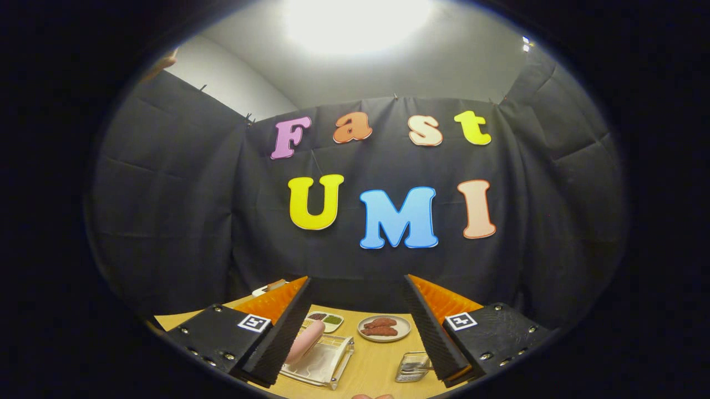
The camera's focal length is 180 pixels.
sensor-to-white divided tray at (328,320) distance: 60cm
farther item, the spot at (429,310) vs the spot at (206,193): the spot at (206,193)
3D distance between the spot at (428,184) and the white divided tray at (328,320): 82cm
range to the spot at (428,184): 80cm
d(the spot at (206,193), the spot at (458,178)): 143cm
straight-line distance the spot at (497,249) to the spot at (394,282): 52cm
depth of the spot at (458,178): 77cm
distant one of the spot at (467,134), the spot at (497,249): the spot at (467,134)
